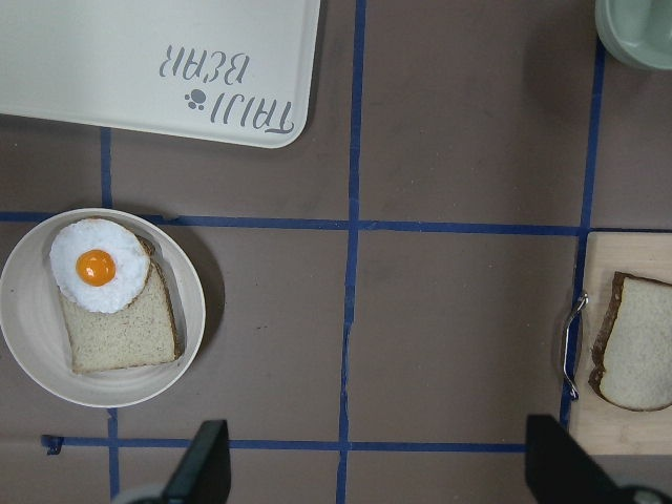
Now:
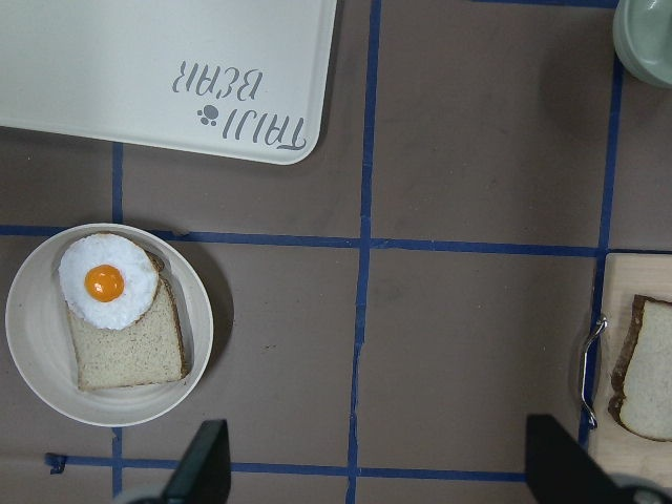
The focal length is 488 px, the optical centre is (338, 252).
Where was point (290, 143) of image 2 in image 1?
[278, 126]
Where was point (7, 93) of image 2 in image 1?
out of view
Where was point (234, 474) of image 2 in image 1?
[231, 451]
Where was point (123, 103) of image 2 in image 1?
[109, 87]
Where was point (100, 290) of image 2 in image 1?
[91, 274]
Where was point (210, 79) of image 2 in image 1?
[197, 63]
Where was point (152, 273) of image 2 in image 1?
[143, 257]
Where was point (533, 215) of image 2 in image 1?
[517, 196]
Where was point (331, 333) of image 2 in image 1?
[321, 313]
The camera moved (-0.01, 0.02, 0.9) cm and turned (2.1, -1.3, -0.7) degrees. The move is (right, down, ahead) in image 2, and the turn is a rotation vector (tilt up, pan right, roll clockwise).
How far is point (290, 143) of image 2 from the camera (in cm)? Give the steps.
Same point in image 1: (278, 126)
Lens distortion: small
Corrected for the turn = (278, 126) rotated by (-2.1, 1.3, 0.7) degrees = (291, 145)
Disparity in y = 145 − 143 = 2 px, too small to triangulate
Depth by eye ≈ 47.4 cm
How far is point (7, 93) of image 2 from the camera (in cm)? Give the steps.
Same point in image 1: out of view, so can't triangulate
Depth by eye ≈ 46.7 cm
